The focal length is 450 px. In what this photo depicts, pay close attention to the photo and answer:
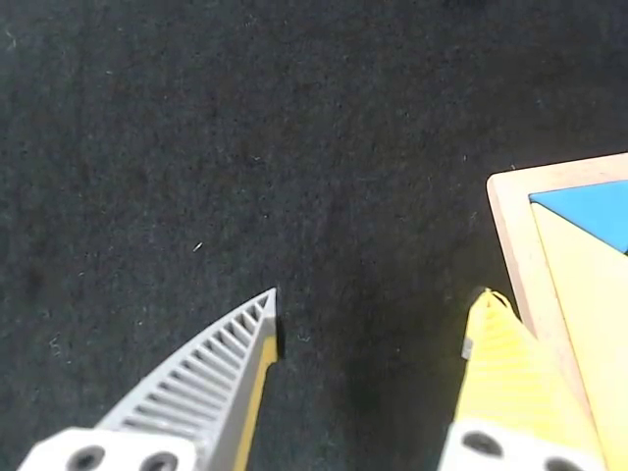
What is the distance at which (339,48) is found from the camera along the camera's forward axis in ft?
0.605

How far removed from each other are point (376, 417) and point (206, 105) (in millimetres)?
136

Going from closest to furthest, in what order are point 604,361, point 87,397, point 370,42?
1. point 604,361
2. point 87,397
3. point 370,42

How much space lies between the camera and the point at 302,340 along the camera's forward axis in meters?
0.158

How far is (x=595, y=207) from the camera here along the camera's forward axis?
0.153 meters

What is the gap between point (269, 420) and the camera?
0.153 m

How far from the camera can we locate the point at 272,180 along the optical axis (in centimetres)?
17.4

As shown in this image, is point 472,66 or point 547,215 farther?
point 472,66

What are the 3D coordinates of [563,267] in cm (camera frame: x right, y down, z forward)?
(8.7, 1.2, 15.0)

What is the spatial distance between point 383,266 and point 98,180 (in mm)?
119

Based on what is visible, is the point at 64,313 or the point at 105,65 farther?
the point at 105,65

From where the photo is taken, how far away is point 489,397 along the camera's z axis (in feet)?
0.310

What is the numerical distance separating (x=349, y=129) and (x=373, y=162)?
0.66 inches

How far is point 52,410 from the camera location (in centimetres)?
16.2

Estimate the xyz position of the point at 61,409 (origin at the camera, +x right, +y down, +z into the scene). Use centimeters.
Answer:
(-8.8, 6.5, 16.2)

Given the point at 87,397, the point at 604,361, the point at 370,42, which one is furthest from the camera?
the point at 370,42

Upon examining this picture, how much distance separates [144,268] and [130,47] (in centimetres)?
10.0

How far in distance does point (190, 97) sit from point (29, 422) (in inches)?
5.43

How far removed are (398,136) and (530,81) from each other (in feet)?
0.177

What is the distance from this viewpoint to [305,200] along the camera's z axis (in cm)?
17.0

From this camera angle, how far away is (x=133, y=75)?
19.3 centimetres

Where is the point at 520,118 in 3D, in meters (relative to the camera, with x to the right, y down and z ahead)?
(0.081, -0.042, 0.168)
